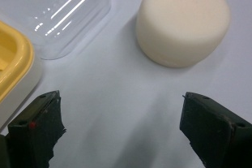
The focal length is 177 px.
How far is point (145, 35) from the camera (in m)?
0.13
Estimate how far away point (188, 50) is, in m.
0.12
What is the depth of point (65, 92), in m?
0.14
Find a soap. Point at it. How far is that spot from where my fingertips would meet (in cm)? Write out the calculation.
Where the fingertips would meet: pixel (120, 109), depth ≈ 11.4 cm
Soap: pixel (183, 31), depth ≈ 11.5 cm
Ahead = object depth - fingertip depth = 11.5 - 11.4 = 0.1 cm
Right of the fingertips ≈ 4.2 cm
Down from the fingertips ≈ -5.1 cm
Distance = √(ahead² + right² + down²) = √(0.1² + 4.2² + (-5.1)²) = 6.6 cm
